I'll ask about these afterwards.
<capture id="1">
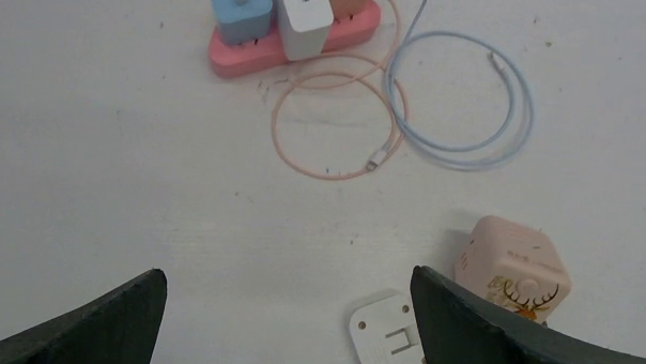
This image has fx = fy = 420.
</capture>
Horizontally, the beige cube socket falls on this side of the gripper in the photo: right
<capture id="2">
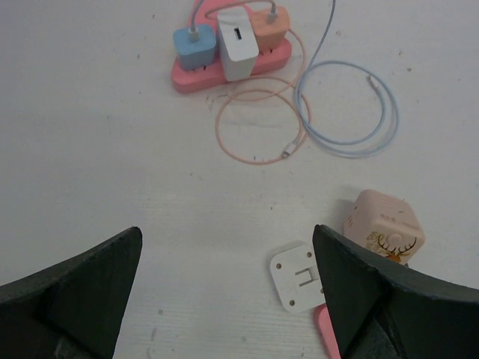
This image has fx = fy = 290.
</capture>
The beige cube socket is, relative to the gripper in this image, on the right.
